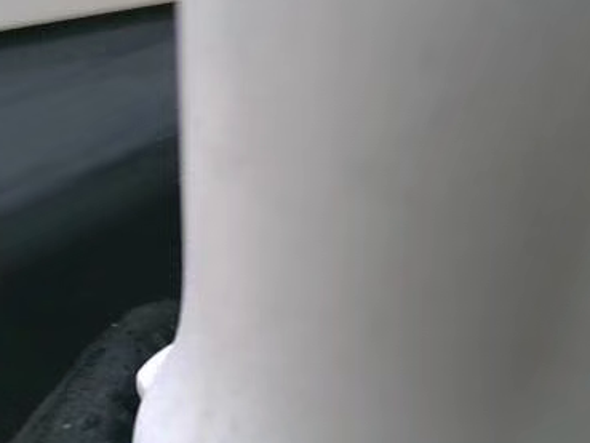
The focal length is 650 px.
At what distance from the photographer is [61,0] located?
28.8 cm

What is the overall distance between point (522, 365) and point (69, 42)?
277 mm

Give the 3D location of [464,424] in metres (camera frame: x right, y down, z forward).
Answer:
(0.016, 0.019, 0.060)

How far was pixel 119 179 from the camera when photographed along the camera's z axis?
22.2 centimetres

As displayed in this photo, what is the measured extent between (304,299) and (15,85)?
25.1 cm

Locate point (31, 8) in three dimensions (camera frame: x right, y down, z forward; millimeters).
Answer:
(-113, -91, 292)

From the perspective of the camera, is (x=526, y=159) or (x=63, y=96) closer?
(x=526, y=159)

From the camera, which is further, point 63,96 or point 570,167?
point 63,96

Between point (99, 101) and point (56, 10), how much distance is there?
2.66 inches

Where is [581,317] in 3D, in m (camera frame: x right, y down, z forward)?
(0.026, 0.009, 0.058)

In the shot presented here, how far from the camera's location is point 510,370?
6.0cm

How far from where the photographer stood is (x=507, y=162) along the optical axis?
5.3 centimetres

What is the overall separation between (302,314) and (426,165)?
0.72 inches

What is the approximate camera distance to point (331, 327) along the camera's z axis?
6.0 cm

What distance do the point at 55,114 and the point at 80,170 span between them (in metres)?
0.040

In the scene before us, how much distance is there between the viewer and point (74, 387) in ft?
0.225

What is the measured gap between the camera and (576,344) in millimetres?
60

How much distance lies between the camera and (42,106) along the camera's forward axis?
25.8 centimetres

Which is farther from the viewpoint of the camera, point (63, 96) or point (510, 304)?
point (63, 96)

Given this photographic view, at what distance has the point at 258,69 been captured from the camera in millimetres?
59
